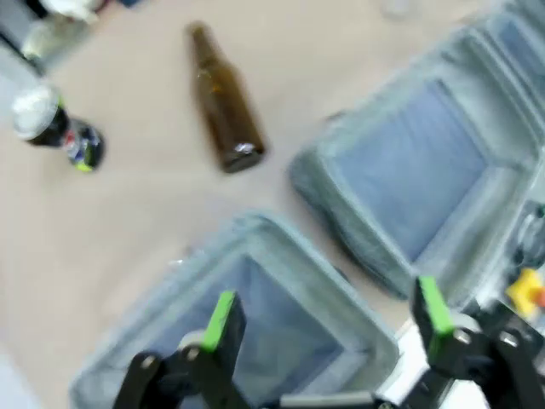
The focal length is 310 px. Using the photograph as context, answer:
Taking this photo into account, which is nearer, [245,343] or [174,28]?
[245,343]

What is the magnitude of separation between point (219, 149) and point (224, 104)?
0.052 metres

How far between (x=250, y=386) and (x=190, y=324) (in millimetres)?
102

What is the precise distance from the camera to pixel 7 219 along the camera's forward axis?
309 millimetres

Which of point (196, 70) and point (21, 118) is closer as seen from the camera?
point (21, 118)

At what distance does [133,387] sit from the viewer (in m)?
0.077

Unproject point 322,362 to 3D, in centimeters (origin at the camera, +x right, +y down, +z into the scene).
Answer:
(5.8, 18.0, 33.0)

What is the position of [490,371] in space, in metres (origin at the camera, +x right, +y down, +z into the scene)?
(0.074, 0.055, 0.075)

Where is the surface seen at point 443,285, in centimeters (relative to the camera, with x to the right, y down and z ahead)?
(19.0, 8.5, 30.3)

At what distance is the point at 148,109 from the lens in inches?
13.80

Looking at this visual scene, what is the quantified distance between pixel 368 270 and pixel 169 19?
1.434 feet

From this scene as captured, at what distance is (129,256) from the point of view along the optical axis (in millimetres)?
327

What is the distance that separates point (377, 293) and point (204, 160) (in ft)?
0.860

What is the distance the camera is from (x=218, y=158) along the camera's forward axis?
333mm

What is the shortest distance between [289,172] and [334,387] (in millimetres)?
259

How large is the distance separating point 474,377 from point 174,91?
0.397 metres

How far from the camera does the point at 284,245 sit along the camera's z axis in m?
0.329

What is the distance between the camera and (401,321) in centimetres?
35.5

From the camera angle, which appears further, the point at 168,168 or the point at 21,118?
the point at 168,168

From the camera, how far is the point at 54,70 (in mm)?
344

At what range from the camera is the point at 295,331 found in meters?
0.334
